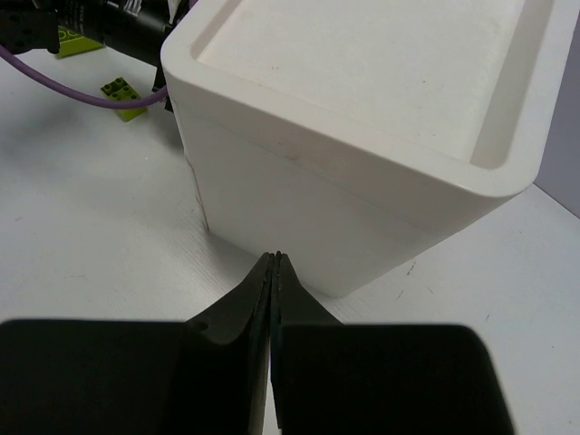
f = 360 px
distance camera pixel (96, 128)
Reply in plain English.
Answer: I'd say 440 millimetres.
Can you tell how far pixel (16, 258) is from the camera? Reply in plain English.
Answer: About 374 millimetres.
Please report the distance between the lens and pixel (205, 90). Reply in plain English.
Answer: It's roughly 173 millimetres from the lens.
